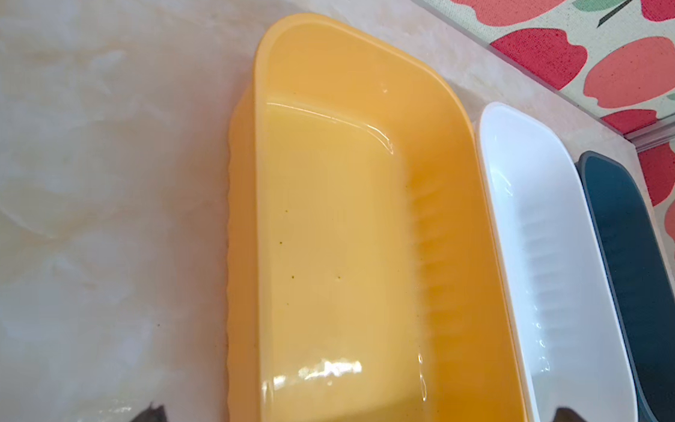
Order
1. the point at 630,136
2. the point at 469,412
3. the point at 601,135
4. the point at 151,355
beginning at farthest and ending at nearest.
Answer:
the point at 630,136
the point at 601,135
the point at 469,412
the point at 151,355

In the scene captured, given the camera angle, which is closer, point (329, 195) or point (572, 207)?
point (329, 195)

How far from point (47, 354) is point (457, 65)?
1.296 ft

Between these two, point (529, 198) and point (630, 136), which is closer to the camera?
point (529, 198)

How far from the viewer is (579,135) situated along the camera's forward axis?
1.830ft

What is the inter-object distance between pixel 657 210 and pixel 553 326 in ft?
1.848

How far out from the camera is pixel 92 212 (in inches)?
7.44

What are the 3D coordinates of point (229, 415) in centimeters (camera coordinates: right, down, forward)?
(-4.9, 8.8, 19.2)

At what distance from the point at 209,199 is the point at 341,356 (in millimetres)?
112

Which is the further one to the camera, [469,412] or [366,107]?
[366,107]

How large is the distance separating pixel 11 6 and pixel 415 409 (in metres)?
0.296

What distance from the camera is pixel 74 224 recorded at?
184 millimetres

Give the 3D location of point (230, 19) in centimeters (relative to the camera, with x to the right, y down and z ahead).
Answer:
(-6.8, -11.6, 26.1)

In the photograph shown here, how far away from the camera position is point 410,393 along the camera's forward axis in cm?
26.1

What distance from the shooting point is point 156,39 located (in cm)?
22.8

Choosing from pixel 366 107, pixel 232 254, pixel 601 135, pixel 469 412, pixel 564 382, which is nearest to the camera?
pixel 232 254

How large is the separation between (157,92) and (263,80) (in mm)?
75

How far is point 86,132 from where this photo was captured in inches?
7.70

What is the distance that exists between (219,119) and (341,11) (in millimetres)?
155

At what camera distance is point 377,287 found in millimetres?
269

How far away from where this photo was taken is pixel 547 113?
515 mm

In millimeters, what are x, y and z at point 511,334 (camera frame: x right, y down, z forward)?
(103, 68, 235)

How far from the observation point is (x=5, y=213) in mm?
171
